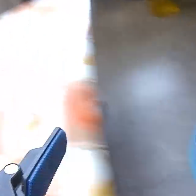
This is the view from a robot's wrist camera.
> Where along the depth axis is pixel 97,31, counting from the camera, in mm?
Its depth is about 1040 millimetres.
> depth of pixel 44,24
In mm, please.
400 millimetres or so.
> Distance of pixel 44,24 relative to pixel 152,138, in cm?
Roughly 49.6 centimetres.
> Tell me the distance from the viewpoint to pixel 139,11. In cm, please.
It's about 100.0 centimetres away.
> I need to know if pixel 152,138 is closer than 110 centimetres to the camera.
yes
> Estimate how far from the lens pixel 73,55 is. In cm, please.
Roughly 30.6 centimetres.
